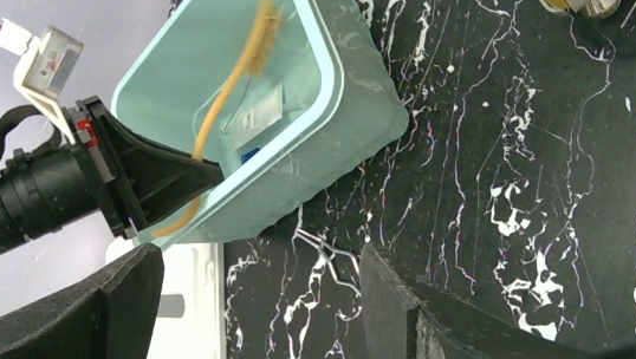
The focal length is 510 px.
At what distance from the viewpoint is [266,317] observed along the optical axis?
574 millimetres

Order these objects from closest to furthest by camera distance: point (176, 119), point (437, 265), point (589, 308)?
point (589, 308) < point (437, 265) < point (176, 119)

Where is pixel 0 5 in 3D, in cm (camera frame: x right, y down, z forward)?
(-43.3, -23.8, 67.3)

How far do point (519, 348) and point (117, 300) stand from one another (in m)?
0.078

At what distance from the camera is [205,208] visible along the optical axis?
43.6 cm

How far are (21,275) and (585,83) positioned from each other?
2.459 feet

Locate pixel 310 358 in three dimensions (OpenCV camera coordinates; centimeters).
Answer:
(-0.9, 18.5, 52.5)

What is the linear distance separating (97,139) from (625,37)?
1.232 ft

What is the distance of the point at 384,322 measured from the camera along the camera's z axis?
112 mm

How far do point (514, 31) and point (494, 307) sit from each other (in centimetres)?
22.3

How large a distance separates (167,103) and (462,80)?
1.120 ft

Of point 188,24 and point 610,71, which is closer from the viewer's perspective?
point 610,71

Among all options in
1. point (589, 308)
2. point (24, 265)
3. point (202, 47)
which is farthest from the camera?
point (24, 265)

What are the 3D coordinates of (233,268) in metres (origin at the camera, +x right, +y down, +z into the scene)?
(-0.105, 0.110, 0.624)

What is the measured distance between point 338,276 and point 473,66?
9.16 inches

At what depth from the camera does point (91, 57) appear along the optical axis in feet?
2.536

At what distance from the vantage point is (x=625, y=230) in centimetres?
35.8

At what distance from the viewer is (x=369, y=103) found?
0.409m

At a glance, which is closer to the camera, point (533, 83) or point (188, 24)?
point (533, 83)

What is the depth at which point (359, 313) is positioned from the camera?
492mm

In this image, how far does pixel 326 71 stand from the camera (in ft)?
1.177

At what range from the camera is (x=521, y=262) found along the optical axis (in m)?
0.400

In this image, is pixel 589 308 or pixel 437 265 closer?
pixel 589 308
